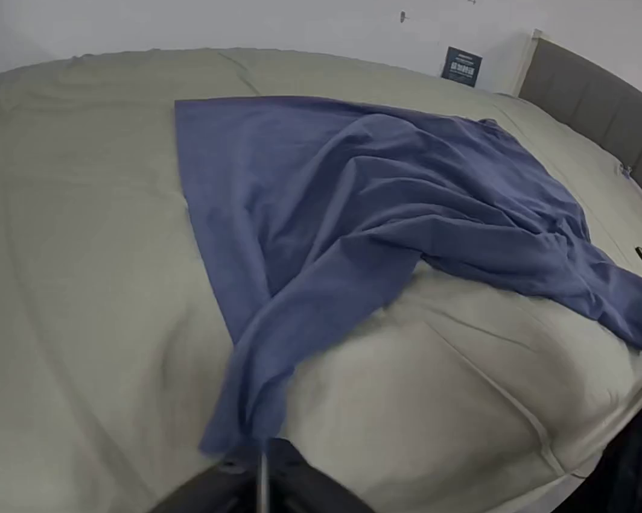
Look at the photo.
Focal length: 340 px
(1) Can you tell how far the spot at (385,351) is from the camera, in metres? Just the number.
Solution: 0.223
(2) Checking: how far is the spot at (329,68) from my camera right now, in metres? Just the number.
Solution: 0.794
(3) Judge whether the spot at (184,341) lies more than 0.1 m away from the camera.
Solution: yes
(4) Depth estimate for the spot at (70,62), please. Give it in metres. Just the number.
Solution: 0.697
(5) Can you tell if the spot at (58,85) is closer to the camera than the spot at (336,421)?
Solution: no
